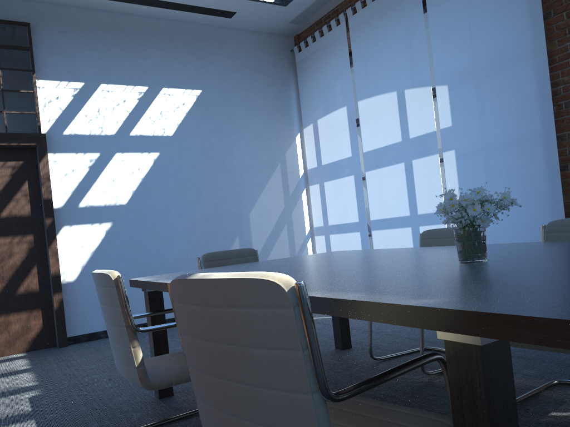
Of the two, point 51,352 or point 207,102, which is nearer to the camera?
point 51,352

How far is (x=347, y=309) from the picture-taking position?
4.29 ft

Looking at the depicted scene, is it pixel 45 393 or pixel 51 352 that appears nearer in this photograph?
pixel 45 393

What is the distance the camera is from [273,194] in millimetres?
7191

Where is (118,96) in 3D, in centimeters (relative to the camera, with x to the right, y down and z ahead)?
(-207, -170, 613)

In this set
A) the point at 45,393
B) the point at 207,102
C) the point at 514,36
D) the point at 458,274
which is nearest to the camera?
the point at 458,274

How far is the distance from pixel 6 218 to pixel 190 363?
197 inches

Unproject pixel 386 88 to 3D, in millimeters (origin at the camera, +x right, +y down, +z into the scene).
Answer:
(1200, -1725, 5858)

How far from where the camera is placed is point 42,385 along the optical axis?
13.0 feet

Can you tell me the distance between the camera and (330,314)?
137cm

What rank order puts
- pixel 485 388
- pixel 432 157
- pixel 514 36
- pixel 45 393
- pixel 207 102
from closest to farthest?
pixel 485 388, pixel 45 393, pixel 514 36, pixel 432 157, pixel 207 102

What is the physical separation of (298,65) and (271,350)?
22.5ft

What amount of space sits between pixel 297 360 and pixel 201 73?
629 centimetres

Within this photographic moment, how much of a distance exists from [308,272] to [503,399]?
4.35 ft

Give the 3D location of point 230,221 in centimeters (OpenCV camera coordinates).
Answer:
(-76, -17, 681)

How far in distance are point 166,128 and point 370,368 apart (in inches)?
170

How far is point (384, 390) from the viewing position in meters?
2.97

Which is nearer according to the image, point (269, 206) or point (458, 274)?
point (458, 274)

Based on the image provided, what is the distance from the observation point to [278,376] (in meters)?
1.09

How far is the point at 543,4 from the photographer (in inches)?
168

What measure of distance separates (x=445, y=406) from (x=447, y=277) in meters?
1.36

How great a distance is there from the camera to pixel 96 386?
12.4ft

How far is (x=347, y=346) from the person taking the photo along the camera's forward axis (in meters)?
4.09
